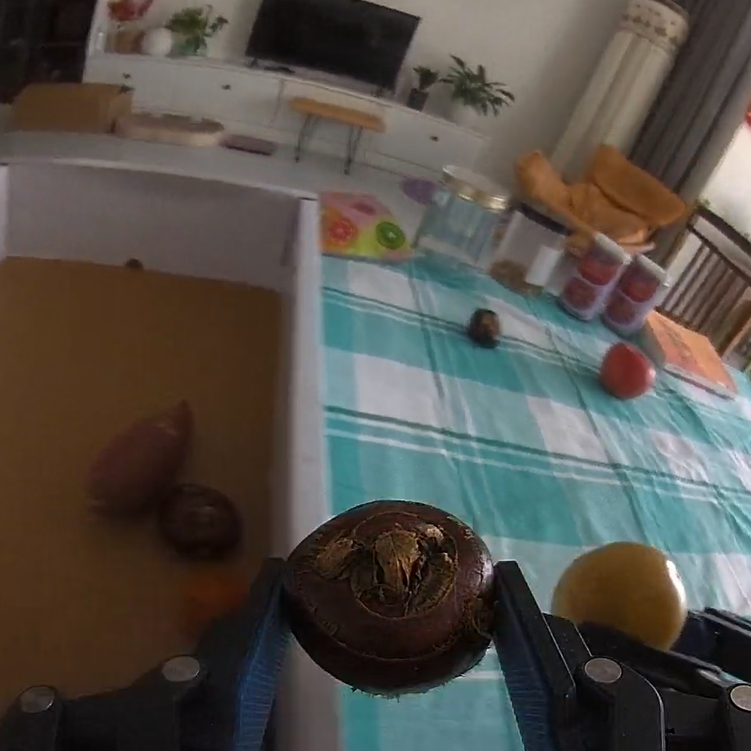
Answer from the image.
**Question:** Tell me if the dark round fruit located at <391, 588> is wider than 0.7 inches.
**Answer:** Yes

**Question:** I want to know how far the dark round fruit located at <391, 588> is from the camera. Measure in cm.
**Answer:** Estimated at 10.0 centimetres.

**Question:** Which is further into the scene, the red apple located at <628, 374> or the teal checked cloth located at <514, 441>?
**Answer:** The red apple is further away.

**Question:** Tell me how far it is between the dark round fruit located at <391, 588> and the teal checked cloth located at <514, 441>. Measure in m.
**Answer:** 0.353 metres or so.

